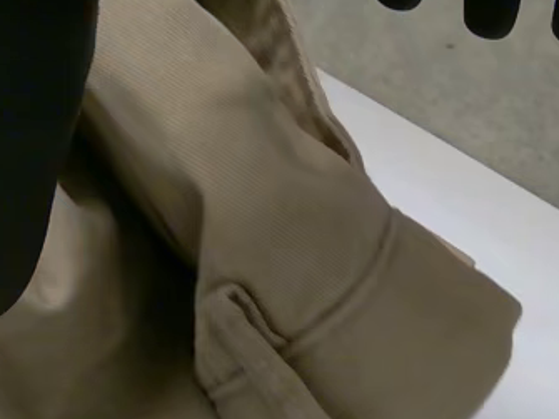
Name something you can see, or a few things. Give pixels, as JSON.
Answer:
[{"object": "folded tan hem", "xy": [327, 359]}]

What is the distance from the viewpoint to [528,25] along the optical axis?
0.701m

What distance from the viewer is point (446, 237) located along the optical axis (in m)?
0.497

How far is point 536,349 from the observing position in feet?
1.222

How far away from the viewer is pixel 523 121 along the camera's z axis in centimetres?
70.6

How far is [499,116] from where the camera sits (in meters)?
0.728

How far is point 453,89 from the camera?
0.778 meters

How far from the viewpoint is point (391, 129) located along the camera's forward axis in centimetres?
76.2
